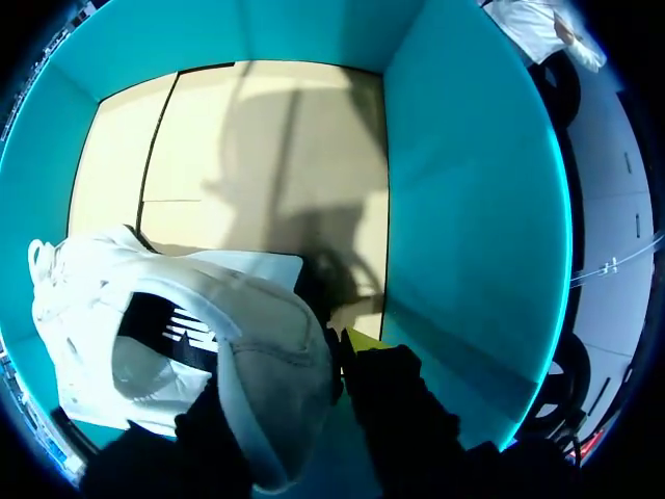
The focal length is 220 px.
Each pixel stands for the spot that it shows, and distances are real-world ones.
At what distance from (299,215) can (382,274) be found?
0.08m

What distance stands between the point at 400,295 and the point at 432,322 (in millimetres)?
40

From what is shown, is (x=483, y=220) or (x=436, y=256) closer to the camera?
(x=483, y=220)

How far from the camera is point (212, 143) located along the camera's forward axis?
14.8 centimetres

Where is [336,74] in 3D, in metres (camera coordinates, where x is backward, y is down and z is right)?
(-0.161, -0.166, 0.010)

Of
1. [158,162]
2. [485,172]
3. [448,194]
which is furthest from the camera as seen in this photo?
[158,162]

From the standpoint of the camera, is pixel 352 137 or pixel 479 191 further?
pixel 352 137

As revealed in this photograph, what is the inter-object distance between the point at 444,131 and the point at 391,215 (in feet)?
0.27

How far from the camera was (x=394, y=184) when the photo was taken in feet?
0.52

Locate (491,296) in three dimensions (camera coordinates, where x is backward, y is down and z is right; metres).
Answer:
(-0.065, 0.018, 0.064)

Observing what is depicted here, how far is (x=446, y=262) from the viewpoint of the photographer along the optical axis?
0.318ft

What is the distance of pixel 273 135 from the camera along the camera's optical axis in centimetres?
15.5

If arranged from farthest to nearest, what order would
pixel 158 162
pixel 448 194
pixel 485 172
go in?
1. pixel 158 162
2. pixel 448 194
3. pixel 485 172

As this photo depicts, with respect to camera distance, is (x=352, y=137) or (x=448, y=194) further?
(x=352, y=137)

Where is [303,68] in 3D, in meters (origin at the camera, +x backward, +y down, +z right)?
(-0.156, -0.172, -0.021)

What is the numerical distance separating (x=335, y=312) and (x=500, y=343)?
0.12 m

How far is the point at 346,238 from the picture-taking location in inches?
6.46

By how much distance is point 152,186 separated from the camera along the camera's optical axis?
0.14 meters

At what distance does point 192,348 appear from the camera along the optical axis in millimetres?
105

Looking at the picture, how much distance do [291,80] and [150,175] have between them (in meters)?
0.15

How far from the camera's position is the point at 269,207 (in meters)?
0.16

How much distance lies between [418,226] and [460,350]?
7.6 cm

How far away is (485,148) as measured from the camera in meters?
0.07
